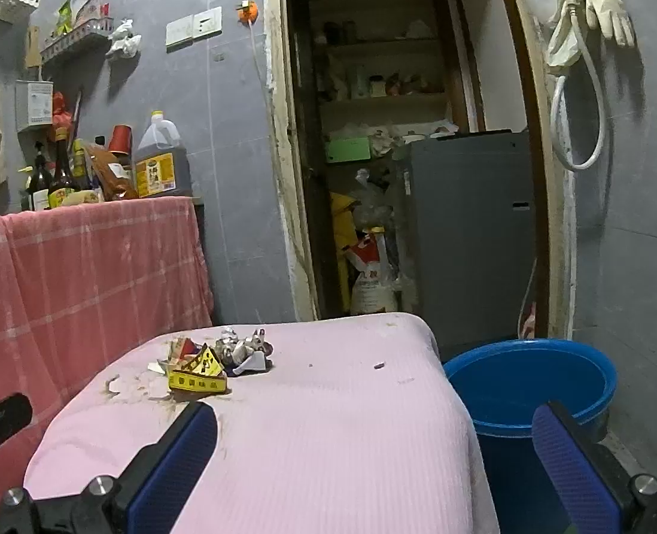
<question>Say the depth of the point at (191, 284). [cm] A rough figure will do. Answer in JSON.</question>
<answer>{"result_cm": 80}</answer>
<question>How far into the scene is the point at (510, 8), counting from the camera, in cm? A rough figure will do. Answer in JSON.</question>
<answer>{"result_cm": 82}</answer>
<question>Can you tell how far the point at (401, 282) is from the camera, in cm? A rough figure will do. Answer in JSON.</question>
<answer>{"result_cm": 180}</answer>
<question>What depth does the camera see the point at (544, 526) at, in cm? A rough figure will do. Answer in JSON.</question>
<answer>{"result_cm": 36}</answer>
